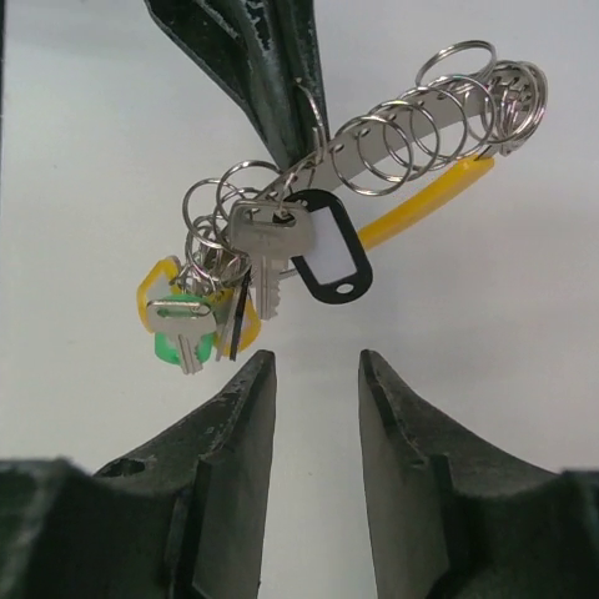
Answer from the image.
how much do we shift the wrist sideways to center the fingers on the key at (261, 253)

Left 1.6 centimetres

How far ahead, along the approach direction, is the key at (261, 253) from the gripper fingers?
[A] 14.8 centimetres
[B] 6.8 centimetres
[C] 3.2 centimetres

C

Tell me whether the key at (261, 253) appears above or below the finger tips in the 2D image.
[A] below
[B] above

B

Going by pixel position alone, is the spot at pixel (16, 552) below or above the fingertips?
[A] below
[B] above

A

